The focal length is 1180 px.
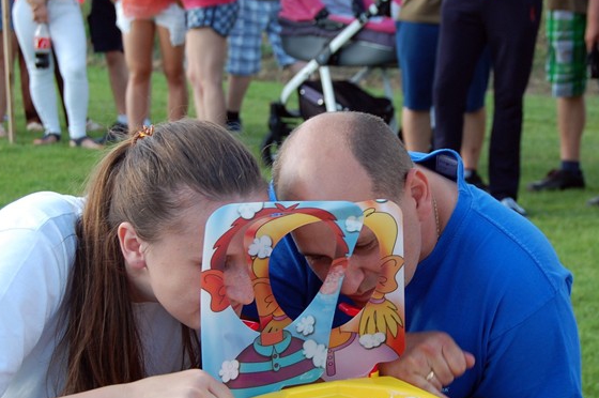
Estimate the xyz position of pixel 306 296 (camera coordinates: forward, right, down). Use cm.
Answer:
(216, 1, 18)

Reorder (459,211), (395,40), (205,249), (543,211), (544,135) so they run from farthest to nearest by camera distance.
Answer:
1. (544,135)
2. (395,40)
3. (543,211)
4. (459,211)
5. (205,249)

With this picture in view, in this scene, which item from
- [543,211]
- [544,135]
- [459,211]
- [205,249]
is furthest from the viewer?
[544,135]

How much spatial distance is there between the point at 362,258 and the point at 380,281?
0.04m

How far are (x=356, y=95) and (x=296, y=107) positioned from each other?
5.82 feet

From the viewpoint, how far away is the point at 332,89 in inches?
300

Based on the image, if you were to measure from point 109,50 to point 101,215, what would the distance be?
742 centimetres

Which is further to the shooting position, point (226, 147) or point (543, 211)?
point (543, 211)

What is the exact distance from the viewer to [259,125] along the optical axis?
9.45 metres

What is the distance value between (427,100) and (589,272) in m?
1.94

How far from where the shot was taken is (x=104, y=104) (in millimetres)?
10457

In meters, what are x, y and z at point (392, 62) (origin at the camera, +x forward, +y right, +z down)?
(7.64, 0.60, -0.88)

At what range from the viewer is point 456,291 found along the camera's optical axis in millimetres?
1995

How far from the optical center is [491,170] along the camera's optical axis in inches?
244

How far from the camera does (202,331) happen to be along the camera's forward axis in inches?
66.2

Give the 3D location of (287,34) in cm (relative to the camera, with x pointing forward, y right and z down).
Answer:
(788, -8, -109)

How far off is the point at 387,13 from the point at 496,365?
6.06 m

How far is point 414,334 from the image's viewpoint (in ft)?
6.24

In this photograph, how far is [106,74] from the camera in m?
12.6

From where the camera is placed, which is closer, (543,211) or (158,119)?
(543,211)

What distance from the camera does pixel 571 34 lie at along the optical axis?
6952mm

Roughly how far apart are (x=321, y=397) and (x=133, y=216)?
0.40 metres
